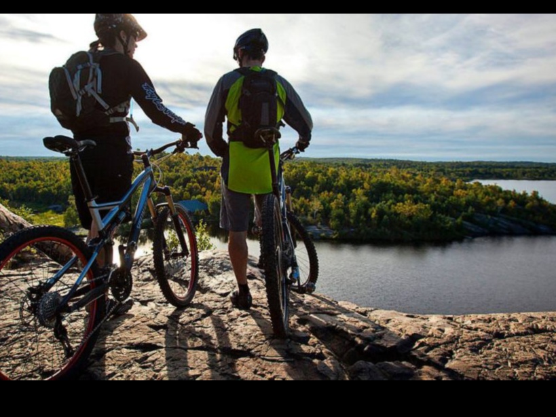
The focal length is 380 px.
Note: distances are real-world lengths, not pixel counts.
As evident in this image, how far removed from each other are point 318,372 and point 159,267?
1.81 metres

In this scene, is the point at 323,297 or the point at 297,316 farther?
the point at 323,297

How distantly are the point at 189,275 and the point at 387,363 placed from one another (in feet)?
8.00

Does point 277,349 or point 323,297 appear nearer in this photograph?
point 277,349

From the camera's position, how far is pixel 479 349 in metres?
3.38

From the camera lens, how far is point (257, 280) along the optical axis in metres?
5.05

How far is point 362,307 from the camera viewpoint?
4.55 meters

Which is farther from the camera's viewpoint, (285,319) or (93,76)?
(285,319)

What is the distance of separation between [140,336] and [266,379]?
1.20 m

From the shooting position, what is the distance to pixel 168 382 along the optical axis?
246 centimetres

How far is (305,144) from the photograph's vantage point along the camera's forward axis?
13.6 feet

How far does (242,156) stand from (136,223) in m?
1.12

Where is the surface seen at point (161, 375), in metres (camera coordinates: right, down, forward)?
(-0.81, 1.16, 2.60)

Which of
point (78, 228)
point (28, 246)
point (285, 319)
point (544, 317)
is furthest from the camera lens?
point (78, 228)

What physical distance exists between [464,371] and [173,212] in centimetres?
304

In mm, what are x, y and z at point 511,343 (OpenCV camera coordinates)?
(2083, 1206, 3521)

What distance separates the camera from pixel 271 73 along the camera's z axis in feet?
11.2

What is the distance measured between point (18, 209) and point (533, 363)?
48.0 ft

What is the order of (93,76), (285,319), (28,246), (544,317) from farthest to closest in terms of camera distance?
(544,317), (285,319), (93,76), (28,246)

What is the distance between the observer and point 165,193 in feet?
12.4

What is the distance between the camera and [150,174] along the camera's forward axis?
3.58 meters

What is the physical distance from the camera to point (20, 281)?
2.64 m

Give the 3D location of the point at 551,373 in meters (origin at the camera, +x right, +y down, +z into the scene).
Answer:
(2.12, 1.28, 3.07)
